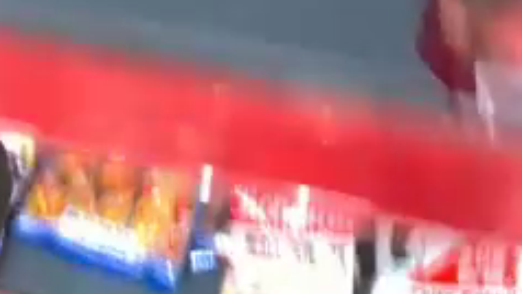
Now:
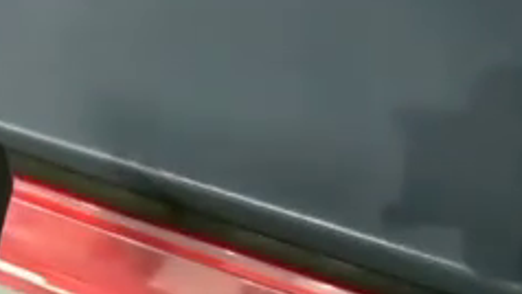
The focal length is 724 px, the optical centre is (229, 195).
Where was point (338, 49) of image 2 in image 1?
out of view
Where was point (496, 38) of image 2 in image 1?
out of view
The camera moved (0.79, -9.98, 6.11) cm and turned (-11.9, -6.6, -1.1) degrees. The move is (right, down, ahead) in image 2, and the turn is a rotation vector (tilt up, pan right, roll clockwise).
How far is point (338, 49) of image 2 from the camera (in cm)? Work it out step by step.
Same point in image 1: out of view, so can't triangulate
Estimated depth ≈ 16.6 cm
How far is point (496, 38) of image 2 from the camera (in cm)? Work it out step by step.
Same point in image 1: out of view, so can't triangulate
Estimated depth ≈ 16.0 cm
